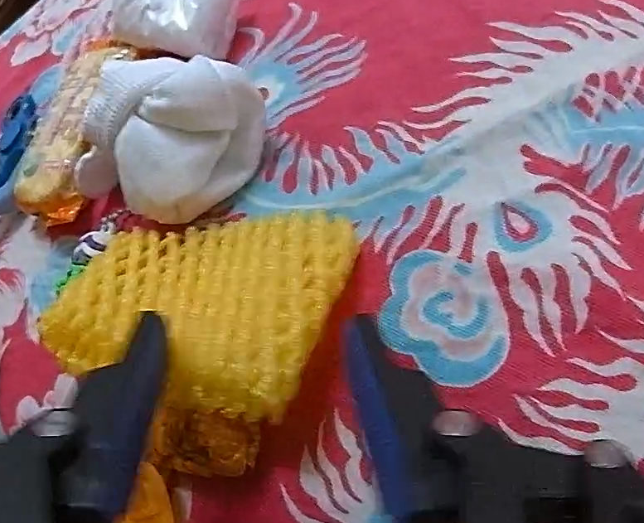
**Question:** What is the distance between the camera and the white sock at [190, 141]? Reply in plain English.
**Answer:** Approximately 0.155 m.

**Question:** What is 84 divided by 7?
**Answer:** It's 12

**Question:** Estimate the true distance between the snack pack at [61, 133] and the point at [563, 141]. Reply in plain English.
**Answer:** approx 0.196 m

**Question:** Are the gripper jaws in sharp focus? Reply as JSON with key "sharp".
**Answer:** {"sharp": false}

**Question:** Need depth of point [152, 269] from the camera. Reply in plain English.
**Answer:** Close to 0.139 m.

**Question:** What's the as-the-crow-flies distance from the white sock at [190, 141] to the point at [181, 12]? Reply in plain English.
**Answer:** approx 0.074 m

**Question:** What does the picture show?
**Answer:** Two dark gripper jaws are near a yellow foam net, with a bundled white sock, packets and other small items on a patterned cloth.

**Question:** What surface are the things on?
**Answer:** They are on a red cloth with a white and blue pattern.

